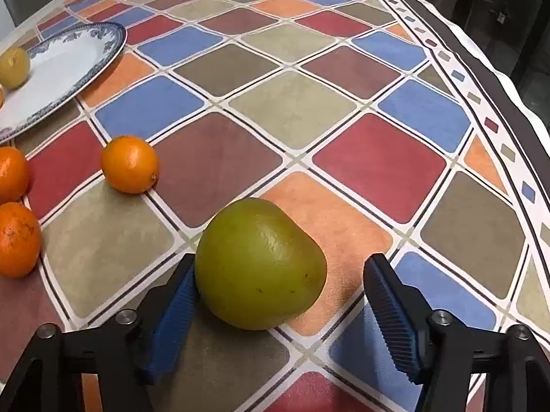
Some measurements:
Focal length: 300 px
<question>Which of the small orange at 128,160 or the large green fruit at 261,271 could the wrist camera touch with a shorter straight move?</question>
<answer>the large green fruit</answer>
<question>If this image were projected onto a thin screen and watched from behind the screen, would the small orange at 128,160 appear to the left or right of the large green fruit at 261,271?</question>
<answer>right</answer>
<question>Does the left half of the photo contain less or more of the blue-rimmed white plate at 63,63 than the right half?</question>
<answer>more</answer>
<question>Would nudging the small orange at 128,160 rightward in the camera's view give it more room from the large green fruit at 261,271?</question>
<answer>no</answer>
<question>Suppose a laser rangefinder on the camera measures both. Which reflection returns later, the large green fruit at 261,271 or the small orange at 128,160?</question>
<answer>the small orange</answer>
